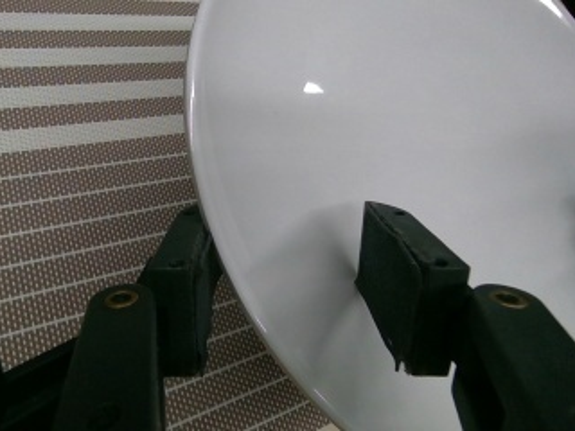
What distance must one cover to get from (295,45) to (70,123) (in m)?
0.12

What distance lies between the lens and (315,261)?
93 mm

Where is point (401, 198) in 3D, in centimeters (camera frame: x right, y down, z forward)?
(3.4, -0.5, 12.0)

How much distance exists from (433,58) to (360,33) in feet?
0.11

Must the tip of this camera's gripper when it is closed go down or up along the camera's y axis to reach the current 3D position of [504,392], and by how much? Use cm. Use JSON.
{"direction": "down", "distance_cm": 1.7}

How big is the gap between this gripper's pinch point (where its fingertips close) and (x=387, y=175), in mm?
35

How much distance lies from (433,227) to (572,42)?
121 millimetres

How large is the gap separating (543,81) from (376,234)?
13.3 centimetres

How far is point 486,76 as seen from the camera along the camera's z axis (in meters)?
0.15

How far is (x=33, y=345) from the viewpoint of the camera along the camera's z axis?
0.452ft

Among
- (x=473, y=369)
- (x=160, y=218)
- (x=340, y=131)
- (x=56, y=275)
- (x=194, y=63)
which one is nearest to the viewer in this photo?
(x=473, y=369)

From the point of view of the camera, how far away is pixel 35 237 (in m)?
0.15

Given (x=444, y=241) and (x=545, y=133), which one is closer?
(x=444, y=241)

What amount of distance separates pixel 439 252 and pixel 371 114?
2.28 inches

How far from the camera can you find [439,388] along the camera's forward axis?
3.60 inches

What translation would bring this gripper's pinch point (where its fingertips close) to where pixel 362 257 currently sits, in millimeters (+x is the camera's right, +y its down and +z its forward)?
(17, 3, -19)

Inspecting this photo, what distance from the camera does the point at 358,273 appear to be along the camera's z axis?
0.319 feet

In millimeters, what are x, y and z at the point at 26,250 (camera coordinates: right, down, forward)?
(-104, 14, 148)

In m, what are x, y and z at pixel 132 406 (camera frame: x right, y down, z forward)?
(-0.019, 0.024, 0.047)

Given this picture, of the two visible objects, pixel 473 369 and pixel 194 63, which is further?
pixel 194 63

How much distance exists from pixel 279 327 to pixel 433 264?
33mm

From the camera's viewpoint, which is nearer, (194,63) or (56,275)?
(194,63)

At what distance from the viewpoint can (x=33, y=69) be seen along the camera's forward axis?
0.18m

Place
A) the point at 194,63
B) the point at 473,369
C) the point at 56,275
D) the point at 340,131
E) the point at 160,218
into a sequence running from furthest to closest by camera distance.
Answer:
the point at 160,218, the point at 56,275, the point at 340,131, the point at 194,63, the point at 473,369

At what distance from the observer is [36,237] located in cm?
15.1

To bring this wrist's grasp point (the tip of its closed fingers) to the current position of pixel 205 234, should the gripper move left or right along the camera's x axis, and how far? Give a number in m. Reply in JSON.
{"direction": "left", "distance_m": 0.019}

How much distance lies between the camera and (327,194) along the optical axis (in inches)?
3.99
